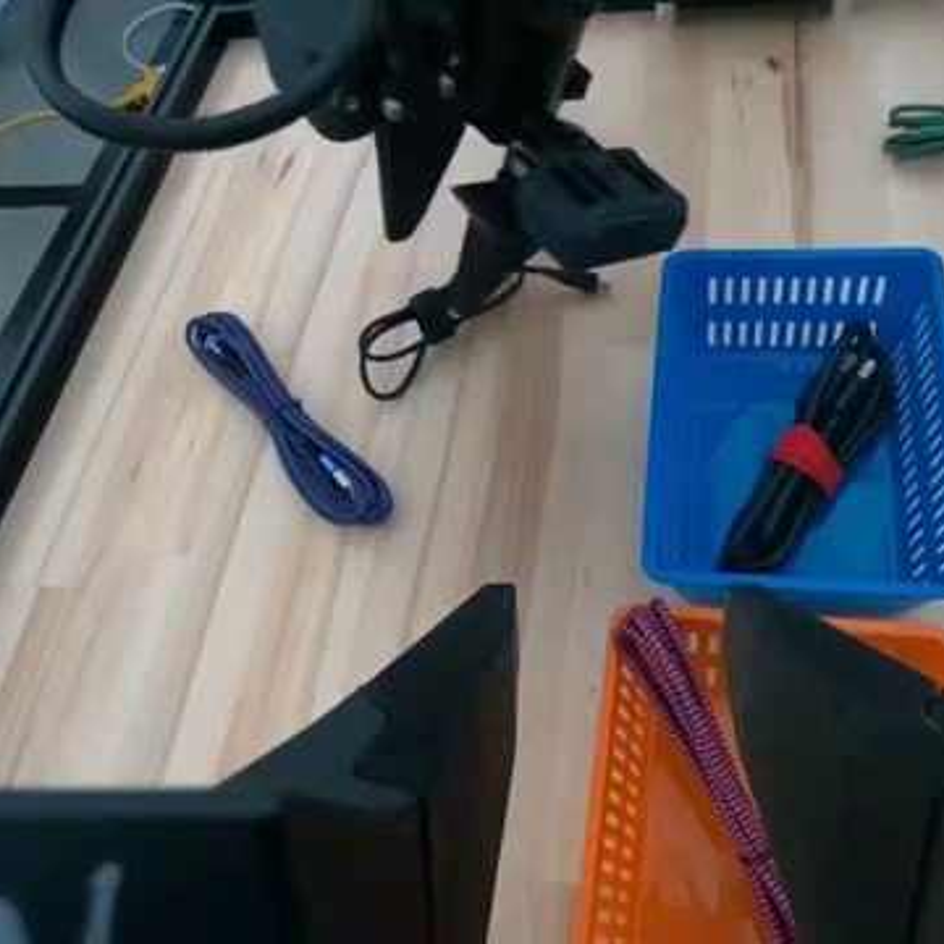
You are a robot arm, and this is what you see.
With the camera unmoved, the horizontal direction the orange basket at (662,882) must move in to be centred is left.
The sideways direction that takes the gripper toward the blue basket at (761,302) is right.
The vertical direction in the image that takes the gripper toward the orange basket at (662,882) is down.
